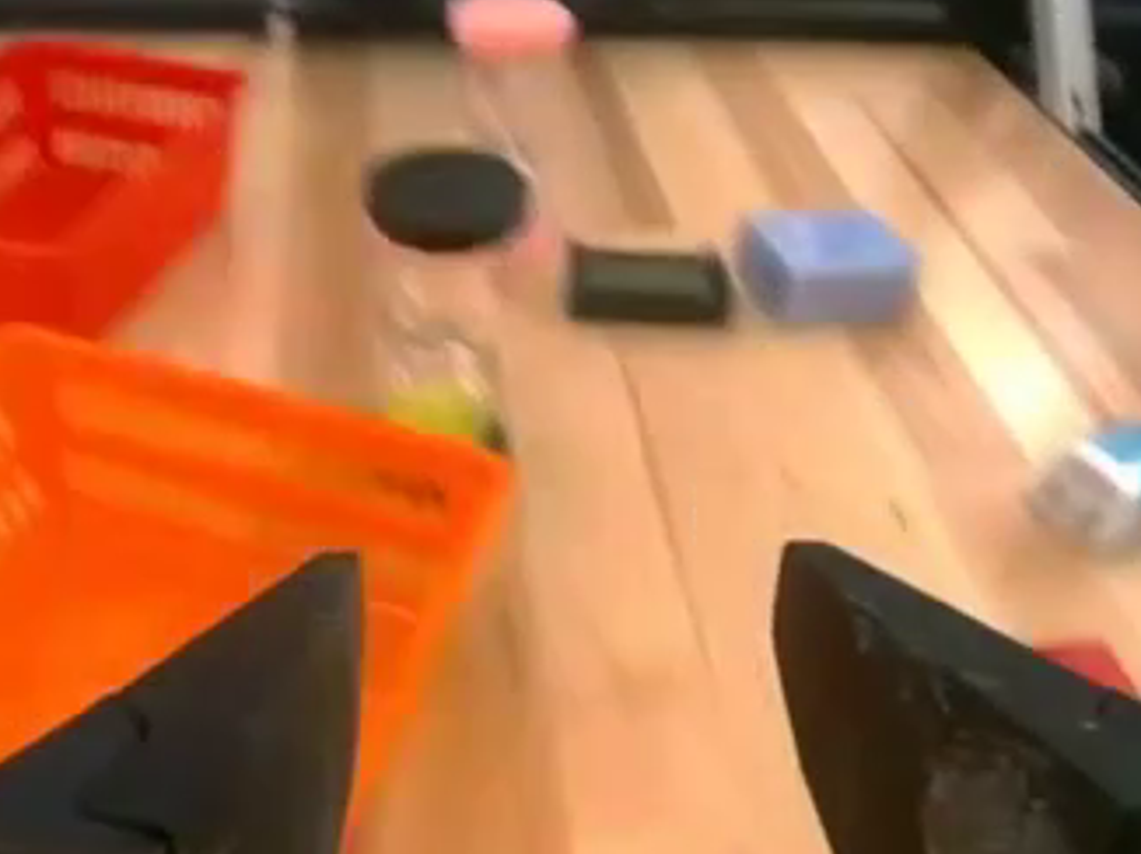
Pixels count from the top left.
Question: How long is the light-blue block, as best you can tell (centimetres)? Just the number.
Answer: 6.6

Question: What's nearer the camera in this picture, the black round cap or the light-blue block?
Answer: black round cap

